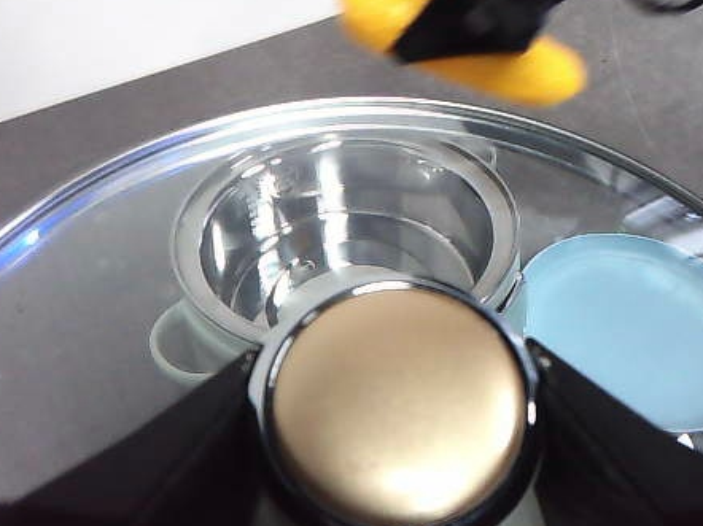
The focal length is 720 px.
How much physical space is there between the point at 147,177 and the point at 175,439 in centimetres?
12.9

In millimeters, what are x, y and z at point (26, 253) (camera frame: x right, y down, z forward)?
(-84, -3, 193)

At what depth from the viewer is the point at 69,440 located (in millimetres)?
536

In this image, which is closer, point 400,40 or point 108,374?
point 400,40

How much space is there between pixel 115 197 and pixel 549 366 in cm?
13.8

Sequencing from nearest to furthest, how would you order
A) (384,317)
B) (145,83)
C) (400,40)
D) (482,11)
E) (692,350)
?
(384,317) < (482,11) < (400,40) < (692,350) < (145,83)

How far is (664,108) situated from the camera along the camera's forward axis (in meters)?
0.77

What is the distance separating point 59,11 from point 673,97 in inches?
26.76

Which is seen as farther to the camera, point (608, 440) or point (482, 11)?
point (482, 11)

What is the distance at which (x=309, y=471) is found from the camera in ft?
0.31

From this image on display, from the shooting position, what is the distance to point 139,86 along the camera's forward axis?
34.02 inches

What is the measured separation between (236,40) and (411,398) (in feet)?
2.90

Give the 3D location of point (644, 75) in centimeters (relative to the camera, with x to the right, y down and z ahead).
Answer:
(34.3, -21.9, 81.6)

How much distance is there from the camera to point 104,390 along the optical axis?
55.9cm

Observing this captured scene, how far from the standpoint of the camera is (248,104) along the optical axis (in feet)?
2.69

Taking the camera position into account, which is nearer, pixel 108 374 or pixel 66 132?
pixel 108 374

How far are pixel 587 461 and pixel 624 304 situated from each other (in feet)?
1.73

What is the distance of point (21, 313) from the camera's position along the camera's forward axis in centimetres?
59.8

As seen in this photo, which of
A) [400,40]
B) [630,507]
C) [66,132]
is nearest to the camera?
[630,507]

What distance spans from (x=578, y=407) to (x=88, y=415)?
0.51 metres

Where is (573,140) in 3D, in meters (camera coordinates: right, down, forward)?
(0.068, -0.038, 0.218)

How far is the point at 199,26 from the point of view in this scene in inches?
34.61

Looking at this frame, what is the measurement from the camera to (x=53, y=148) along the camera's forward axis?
2.596 feet
